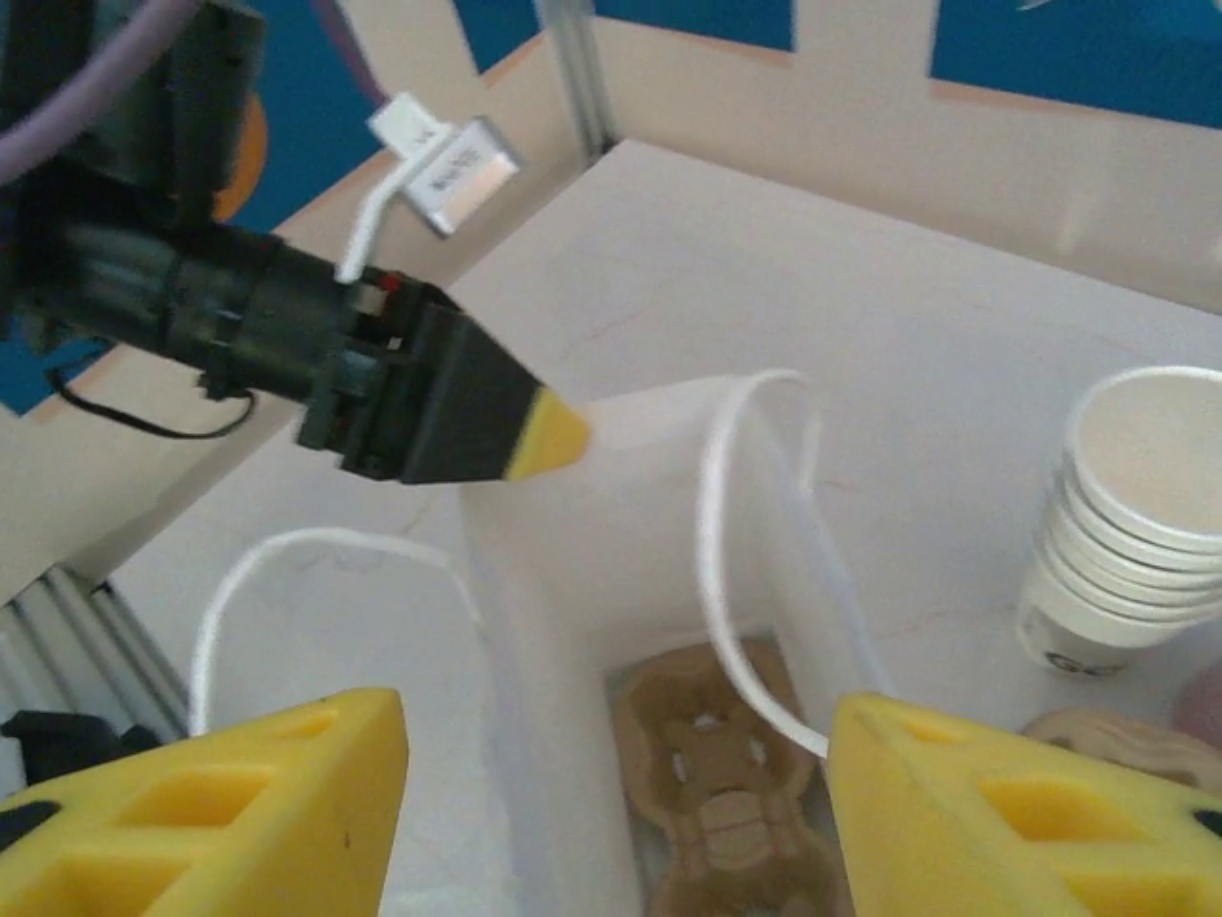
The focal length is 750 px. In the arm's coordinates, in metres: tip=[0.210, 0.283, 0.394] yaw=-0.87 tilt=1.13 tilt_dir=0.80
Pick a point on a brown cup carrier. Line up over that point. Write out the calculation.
Brown cup carrier: pixel (716, 812)
Where the gripper would land: below the picture
Offset right in the picture: about -0.011 m
Offset up in the picture: about 0.058 m
Picture right, in the arm's axes = (cos(yaw), sin(yaw)) = (cos(-0.87), sin(-0.87)) = (0.645, -0.764)
Picture up, in the arm's axes = (-sin(yaw), cos(yaw)) = (0.764, 0.645)
Move = offset right * picture right + offset up * picture up = -0.011 * (0.645, -0.764) + 0.058 * (0.764, 0.645) = (0.037, 0.046) m
Goal = tip + move = (0.210, 0.283) + (0.037, 0.046) = (0.247, 0.329) m
Length of the move = sqrt(0.037^2 + 0.046^2) = 0.059 m
Lined up already (within 0.02 m)? 0.059 >= 0.02, so no
